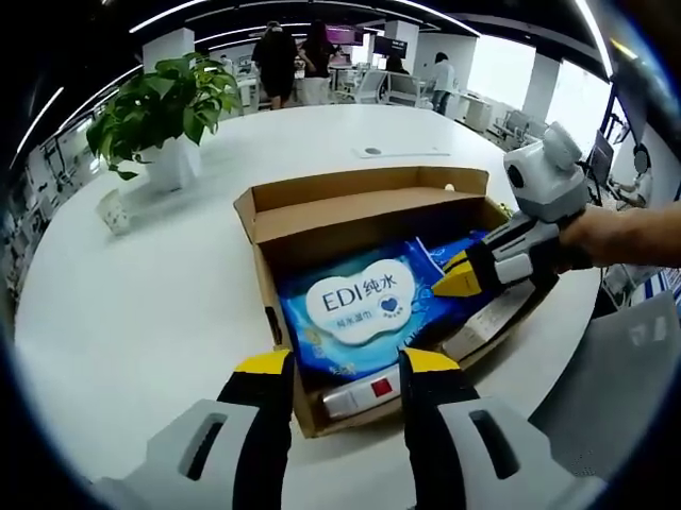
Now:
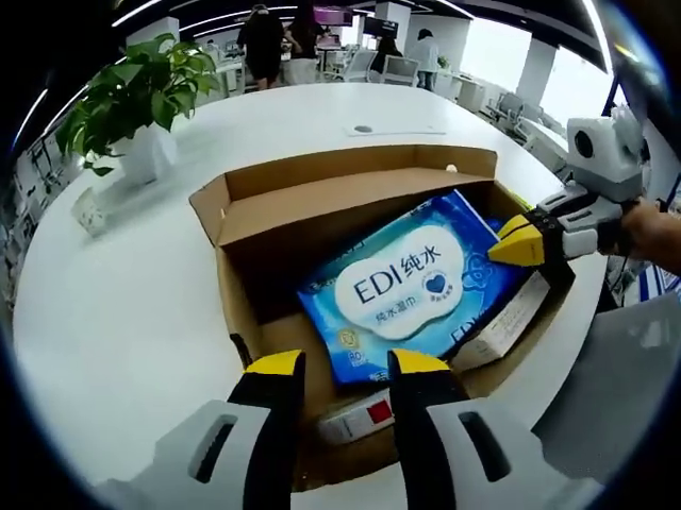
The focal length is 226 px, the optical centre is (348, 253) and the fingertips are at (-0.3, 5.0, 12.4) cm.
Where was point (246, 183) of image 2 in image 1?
[269, 197]
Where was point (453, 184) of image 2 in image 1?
[447, 200]
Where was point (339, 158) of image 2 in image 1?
[352, 178]
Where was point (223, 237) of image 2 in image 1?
[258, 237]
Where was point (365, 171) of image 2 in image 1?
[374, 190]
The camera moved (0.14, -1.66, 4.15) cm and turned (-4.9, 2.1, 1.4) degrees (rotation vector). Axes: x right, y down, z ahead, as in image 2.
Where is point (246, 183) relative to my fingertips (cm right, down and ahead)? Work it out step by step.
Match in image 1: (269, 197)
Lens distortion: too large to triangulate
Estimated depth ≈ 25.3 cm
Right of the camera ≈ -12.8 cm
Down from the camera ≈ -8.8 cm
From the fingertips = (right, down, depth) − fingertips = (-12.8, -8.8, 25.3) − (-0.3, 5.0, 12.4) = (-12.5, -13.8, 12.9) cm
If I closed now, would that point be between the fingertips? no
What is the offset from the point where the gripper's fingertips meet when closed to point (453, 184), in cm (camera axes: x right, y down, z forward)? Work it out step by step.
Match in image 1: (447, 200)
Lens distortion: too large to triangulate
Estimated depth ≈ 19.8 cm
Right of the camera ≈ 10.4 cm
Down from the camera ≈ -6.8 cm
From the fingertips = (right, down, depth) − fingertips = (10.4, -6.8, 19.8) − (-0.3, 5.0, 12.4) = (10.7, -11.8, 7.4) cm
If I closed now, would that point be between the fingertips? no
